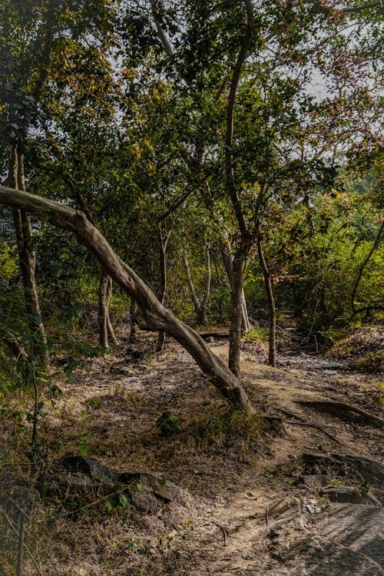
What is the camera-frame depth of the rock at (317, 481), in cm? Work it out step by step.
Edge pixels: (298, 481), (331, 481)
Physical span across the line of sight ≈ 34.7 cm
Span in the image = 331 − 298 = 33 px
Focal length ≈ 400 px
Depth = focal length × physical span / span in the image = 400 × 34.7 / 33 = 420.6 cm
